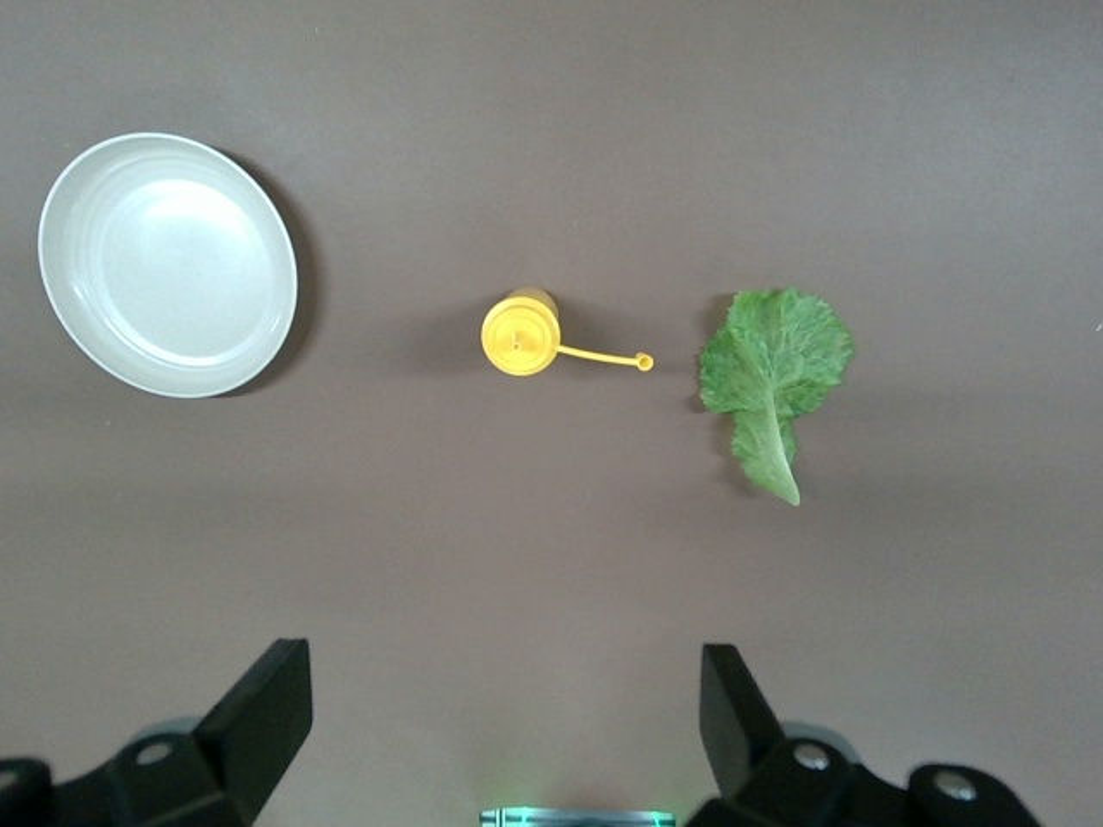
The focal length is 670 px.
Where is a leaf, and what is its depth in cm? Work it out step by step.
Position in the image: (783, 348)
Edge pixels: (739, 457), (799, 293)
Apparent size = √((799 − 739)² + (457 − 293)²) = 175 px
True size ≈ 13.8 cm
Distance from the camera = focal length × true size / apparent size = 670 × 13.8 / 175 = 52.8 cm
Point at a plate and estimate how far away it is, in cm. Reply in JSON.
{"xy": [166, 257], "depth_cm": 52.3}
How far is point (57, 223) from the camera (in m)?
0.503
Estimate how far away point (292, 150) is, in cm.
50.8
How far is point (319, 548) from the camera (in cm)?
59.5
